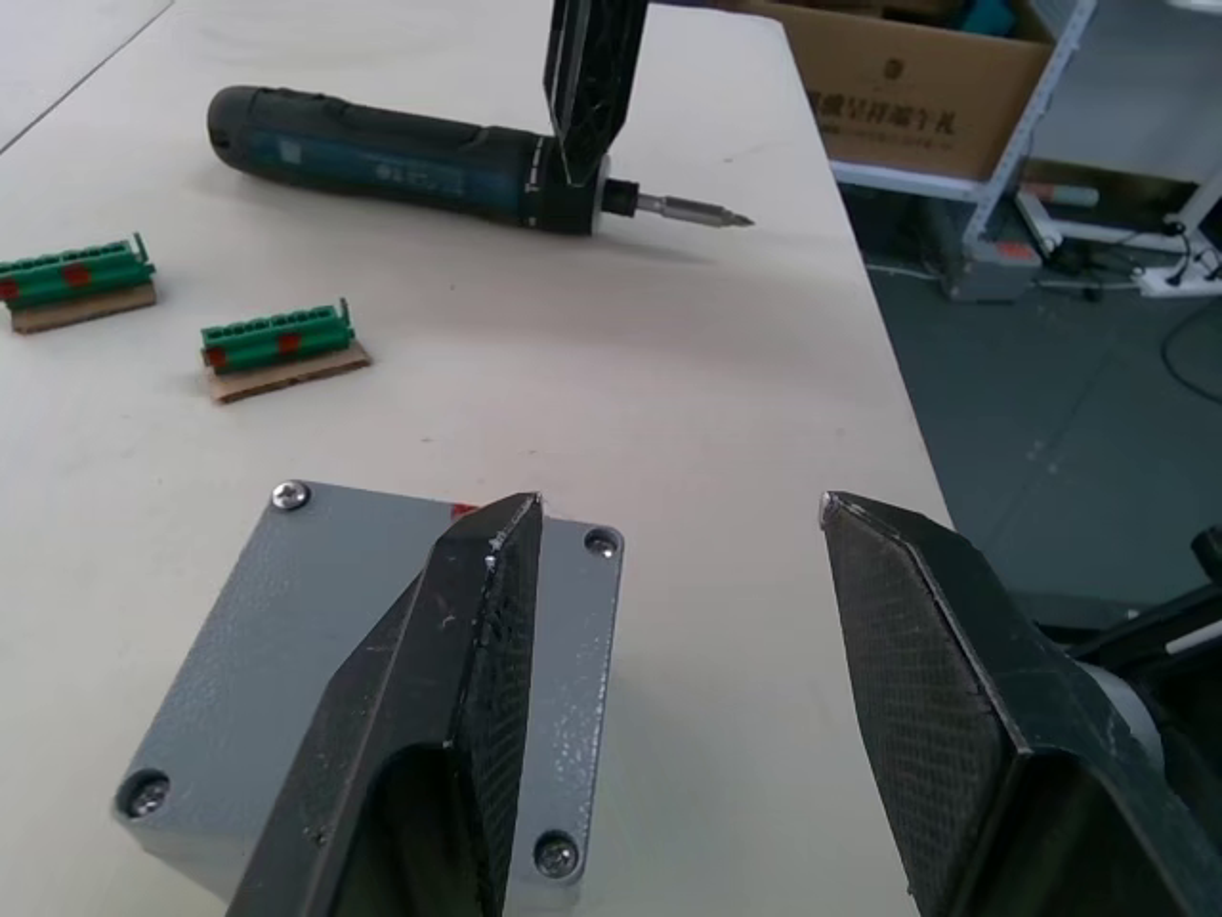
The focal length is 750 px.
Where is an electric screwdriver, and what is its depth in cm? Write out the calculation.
Location: (281, 134)
Opposite edges: (208, 121), (749, 220)
Apparent span = sqrt((749 - 208)**2 + (220 - 121)**2) = 550 px
Actual span ~ 23.4 cm
Distance from the camera = focal length * actual span / apparent span = 750 * 23.4 / 550 = 31.9 cm
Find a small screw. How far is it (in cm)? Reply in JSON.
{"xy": [291, 495], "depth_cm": 15.8}
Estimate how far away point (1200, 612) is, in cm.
33.6
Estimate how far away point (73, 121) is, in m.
0.352
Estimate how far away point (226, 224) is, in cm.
31.0
